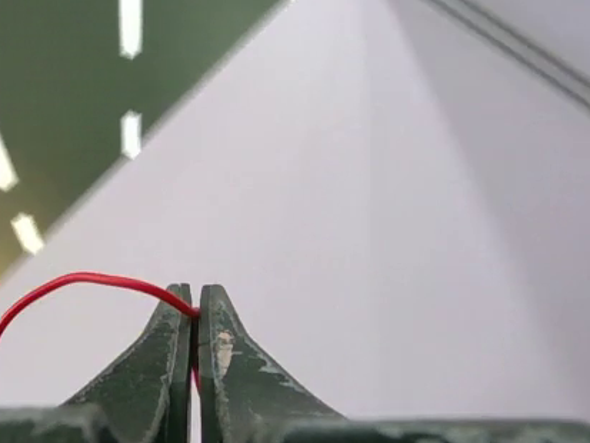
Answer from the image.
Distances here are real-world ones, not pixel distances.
pixel x=453, y=330 to pixel x=400, y=366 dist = 7.9 centimeters
camera range to pixel x=453, y=330 = 74.7 centimeters
depth at pixel x=537, y=0 = 85.2 centimeters
pixel x=389, y=322 z distance from camera = 73.5 centimeters
measured depth of pixel x=442, y=396 = 71.3 centimeters
sensor-to-pixel x=400, y=366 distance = 71.7 centimeters
